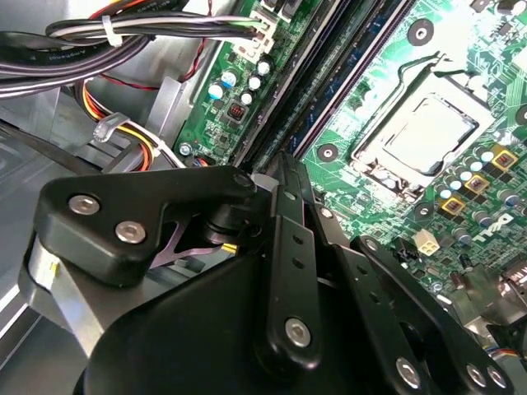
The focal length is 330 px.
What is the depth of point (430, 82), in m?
0.163
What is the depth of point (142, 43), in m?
0.128
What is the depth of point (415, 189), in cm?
19.7
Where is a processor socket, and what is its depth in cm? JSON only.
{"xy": [432, 118], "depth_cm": 17.2}
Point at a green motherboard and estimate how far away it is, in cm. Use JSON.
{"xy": [449, 69], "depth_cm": 16.1}
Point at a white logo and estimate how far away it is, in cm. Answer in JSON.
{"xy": [506, 218], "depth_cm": 20.6}
